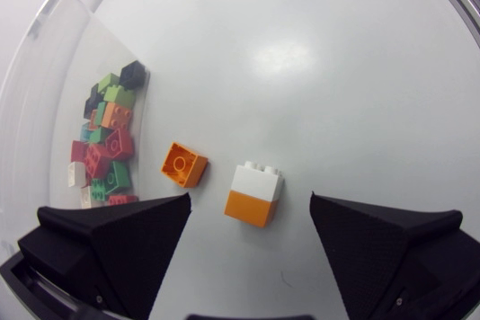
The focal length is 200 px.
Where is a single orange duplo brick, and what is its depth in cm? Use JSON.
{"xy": [183, 165], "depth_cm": 18.3}
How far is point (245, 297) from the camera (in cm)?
15.5
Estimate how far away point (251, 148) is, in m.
0.179
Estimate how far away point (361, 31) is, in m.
0.166
